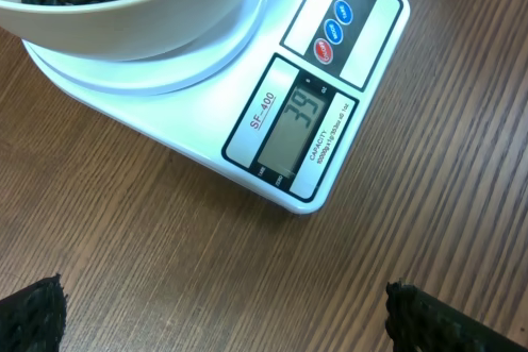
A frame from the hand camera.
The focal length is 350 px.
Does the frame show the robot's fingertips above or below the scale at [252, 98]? below
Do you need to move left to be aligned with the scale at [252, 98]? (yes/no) no
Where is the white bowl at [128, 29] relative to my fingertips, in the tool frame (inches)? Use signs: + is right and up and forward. [-1.4, 2.6, 2.3]
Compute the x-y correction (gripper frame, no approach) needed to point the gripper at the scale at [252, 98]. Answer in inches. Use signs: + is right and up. [0.4, 1.1]
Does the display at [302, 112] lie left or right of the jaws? right
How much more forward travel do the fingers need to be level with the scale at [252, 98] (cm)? 11.7
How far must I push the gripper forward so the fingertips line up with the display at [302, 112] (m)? 0.117
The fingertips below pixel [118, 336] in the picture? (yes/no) no
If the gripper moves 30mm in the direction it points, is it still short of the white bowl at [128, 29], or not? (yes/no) yes
